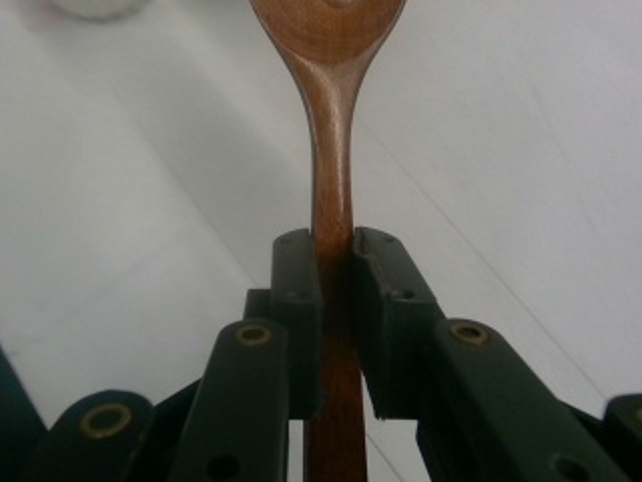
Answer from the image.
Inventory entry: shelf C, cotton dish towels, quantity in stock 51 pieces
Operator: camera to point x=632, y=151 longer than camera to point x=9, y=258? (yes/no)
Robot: Yes
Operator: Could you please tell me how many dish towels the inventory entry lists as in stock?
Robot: 51 pieces
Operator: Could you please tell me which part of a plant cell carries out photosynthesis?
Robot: The chloroplast
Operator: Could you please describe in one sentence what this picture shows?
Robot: A dark two-jawed gripper is holding a brown wooden spoon by its handle above a pale surface.
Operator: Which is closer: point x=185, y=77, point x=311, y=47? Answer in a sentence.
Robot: I'd say point x=311, y=47.
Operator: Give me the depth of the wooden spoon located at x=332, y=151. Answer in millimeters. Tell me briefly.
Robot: Somewhere near 103 mm.
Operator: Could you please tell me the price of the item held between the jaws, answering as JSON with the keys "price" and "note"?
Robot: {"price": null, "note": "The price cannot be told from the photo."}
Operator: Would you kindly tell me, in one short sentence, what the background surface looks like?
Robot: It is a plain, whitish surface with a few thin lines across it.
